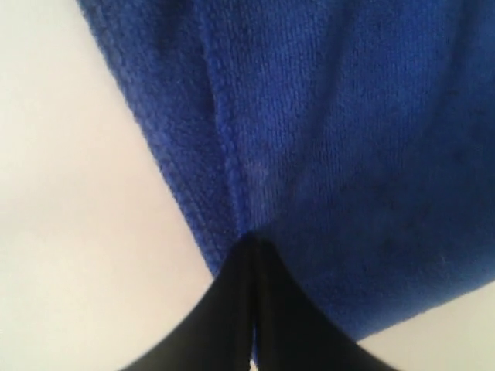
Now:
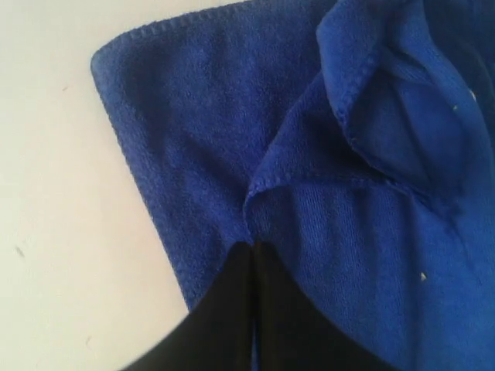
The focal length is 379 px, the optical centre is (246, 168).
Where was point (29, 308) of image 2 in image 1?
out of view
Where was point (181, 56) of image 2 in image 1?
out of view
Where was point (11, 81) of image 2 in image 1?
out of view
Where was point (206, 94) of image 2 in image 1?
out of view
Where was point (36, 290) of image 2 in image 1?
out of view
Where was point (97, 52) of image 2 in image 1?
out of view
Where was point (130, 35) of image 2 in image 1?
out of view
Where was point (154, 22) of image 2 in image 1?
out of view
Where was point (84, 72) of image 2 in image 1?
out of view
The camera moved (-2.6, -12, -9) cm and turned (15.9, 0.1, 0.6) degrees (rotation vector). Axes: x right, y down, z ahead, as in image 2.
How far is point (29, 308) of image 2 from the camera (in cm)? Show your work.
In image 1: out of view, so can't triangulate
Depth ≈ 17.8 cm
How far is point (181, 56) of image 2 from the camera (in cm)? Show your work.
In image 1: out of view, so can't triangulate
Depth ≈ 18.3 cm
